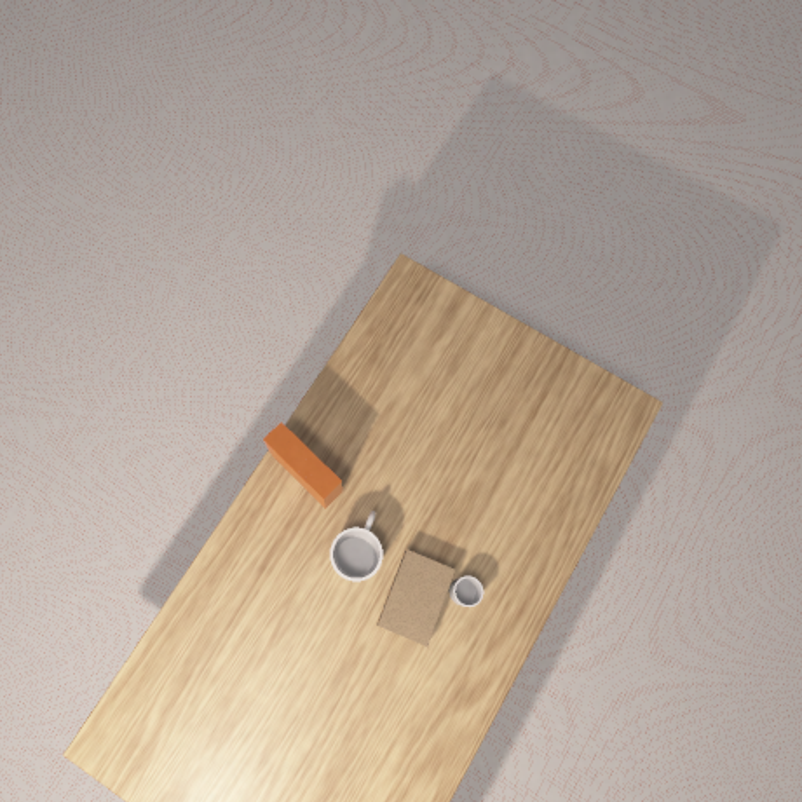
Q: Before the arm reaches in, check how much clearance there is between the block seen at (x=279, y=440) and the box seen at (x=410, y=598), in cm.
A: 14.3 centimetres.
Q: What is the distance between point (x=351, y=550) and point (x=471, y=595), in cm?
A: 21.0 centimetres.
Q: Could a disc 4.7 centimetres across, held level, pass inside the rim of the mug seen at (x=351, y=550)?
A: Yep.
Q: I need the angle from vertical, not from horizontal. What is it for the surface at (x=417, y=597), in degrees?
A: 90 deg.
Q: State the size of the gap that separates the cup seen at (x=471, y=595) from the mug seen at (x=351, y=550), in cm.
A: 12.1 centimetres.
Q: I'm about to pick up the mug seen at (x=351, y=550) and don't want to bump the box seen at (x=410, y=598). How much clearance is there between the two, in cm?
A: 3.2 centimetres.
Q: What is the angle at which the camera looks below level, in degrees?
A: 74 deg.
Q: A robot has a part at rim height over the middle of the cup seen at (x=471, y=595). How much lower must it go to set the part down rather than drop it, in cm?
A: 4.6 centimetres.
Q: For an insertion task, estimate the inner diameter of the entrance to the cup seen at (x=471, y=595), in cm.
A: 4.1 centimetres.
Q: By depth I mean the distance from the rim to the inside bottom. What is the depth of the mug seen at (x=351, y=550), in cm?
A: 7.0 centimetres.
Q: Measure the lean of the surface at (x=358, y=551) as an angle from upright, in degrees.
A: 89 deg.
